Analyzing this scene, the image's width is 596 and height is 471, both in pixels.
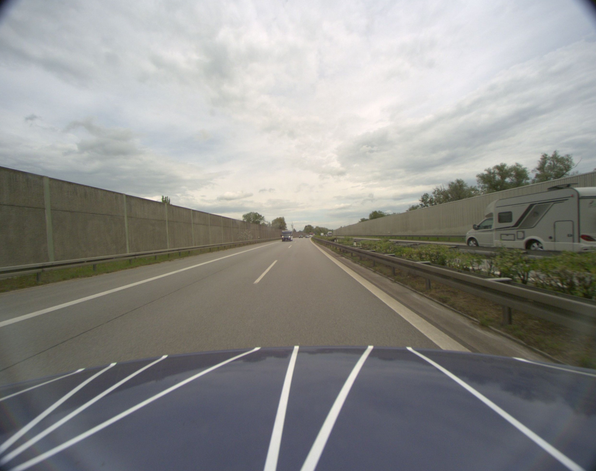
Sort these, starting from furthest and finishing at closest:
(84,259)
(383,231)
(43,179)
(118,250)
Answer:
(383,231) > (118,250) > (84,259) > (43,179)

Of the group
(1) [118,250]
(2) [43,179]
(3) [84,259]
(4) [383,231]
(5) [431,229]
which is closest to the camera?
(2) [43,179]

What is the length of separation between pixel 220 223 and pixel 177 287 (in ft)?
73.2

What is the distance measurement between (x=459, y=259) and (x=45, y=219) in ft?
49.2

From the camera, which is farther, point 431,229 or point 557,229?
point 431,229

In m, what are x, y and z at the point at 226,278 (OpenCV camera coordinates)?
(-2.86, 1.68, 8.65)

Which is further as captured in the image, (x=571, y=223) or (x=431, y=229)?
(x=431, y=229)

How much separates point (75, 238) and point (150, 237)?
16.4 ft

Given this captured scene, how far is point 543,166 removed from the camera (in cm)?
4224

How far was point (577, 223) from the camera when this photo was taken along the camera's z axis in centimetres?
787

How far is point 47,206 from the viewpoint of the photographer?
928cm

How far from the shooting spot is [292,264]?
1196 cm

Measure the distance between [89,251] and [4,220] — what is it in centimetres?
329

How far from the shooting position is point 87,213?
1100 centimetres

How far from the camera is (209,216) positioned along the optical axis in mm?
25085

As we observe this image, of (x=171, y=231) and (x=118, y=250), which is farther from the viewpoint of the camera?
(x=171, y=231)

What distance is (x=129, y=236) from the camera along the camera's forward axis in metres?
13.5

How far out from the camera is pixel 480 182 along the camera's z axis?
191 feet

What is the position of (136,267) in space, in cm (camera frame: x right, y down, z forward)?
(-853, 170, 1148)

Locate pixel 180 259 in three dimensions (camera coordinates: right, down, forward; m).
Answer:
(-8.44, 1.73, 15.64)

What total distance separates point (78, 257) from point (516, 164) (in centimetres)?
7659

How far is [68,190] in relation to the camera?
10129 millimetres

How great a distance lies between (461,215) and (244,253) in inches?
921
